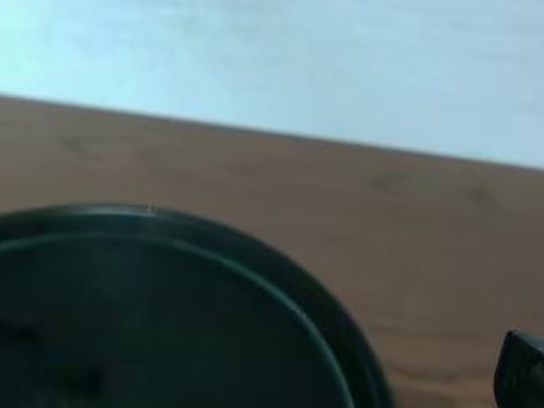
Estimate how far the round black tray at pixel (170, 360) sits to the left or right of the gripper tips.
A. 32 mm right
B. 32 mm left
B
what depth is the round black tray at
A. 317 mm
B. 567 mm
A
